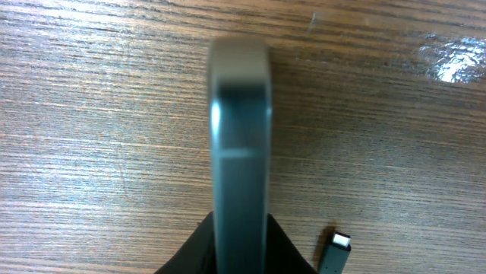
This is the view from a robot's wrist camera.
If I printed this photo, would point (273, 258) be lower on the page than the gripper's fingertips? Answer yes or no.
yes
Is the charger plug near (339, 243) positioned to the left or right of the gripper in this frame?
right
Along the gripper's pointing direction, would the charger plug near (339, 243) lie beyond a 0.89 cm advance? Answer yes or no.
yes
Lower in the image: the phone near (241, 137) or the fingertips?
the fingertips
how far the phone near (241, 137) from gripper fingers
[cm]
5.4 cm
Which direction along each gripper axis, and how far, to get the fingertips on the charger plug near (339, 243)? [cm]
5.1 cm right, 3.3 cm down and 1.9 cm forward
